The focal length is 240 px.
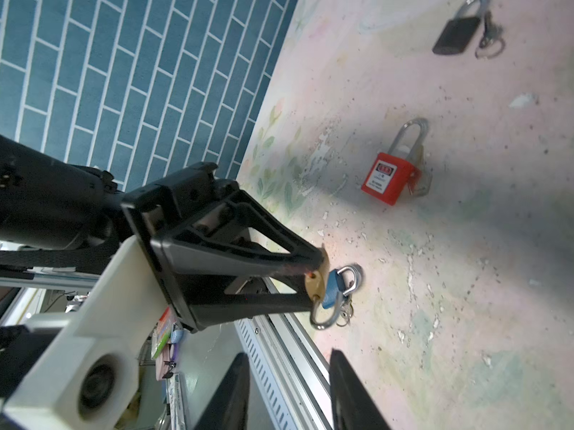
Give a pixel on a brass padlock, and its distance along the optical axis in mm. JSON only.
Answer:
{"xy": [316, 287], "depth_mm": 127}

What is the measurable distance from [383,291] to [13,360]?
0.882 ft

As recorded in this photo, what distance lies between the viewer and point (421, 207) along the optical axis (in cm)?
24.8

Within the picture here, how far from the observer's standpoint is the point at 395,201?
271 mm

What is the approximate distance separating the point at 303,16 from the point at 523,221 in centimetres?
61.0

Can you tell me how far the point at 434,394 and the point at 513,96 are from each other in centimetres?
24.4

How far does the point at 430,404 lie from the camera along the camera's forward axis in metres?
0.199

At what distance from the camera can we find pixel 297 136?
0.479 m

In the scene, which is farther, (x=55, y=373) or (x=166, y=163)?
(x=166, y=163)

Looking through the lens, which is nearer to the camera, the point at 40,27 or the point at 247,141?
the point at 40,27

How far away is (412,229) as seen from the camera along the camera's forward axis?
25.0 cm

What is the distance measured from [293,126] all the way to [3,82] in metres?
0.577

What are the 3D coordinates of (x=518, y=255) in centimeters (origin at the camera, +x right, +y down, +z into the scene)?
(17.2, 2.8, 18.0)

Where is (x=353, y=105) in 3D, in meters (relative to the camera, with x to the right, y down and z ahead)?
(0.100, -0.152, 0.368)

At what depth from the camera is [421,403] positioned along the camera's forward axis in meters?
0.205

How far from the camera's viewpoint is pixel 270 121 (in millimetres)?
598

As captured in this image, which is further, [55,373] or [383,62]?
[383,62]

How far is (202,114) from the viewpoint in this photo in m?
0.668
